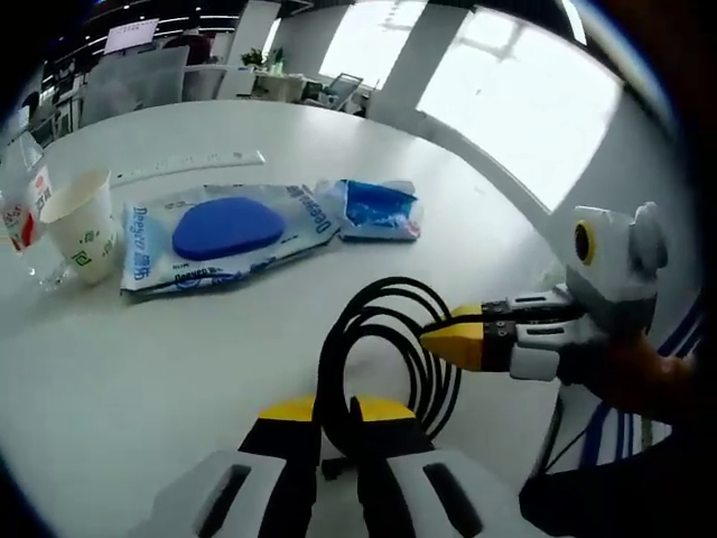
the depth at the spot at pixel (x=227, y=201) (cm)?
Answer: 22.5 cm.
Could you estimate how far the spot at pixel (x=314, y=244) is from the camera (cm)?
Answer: 23.5 cm.
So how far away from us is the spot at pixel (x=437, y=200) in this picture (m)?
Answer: 0.422 m.
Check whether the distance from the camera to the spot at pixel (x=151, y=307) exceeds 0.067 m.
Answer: Yes.
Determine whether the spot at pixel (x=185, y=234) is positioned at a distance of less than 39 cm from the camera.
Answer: Yes.
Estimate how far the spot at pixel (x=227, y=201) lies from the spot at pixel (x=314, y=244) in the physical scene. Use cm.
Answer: 11.0 cm.
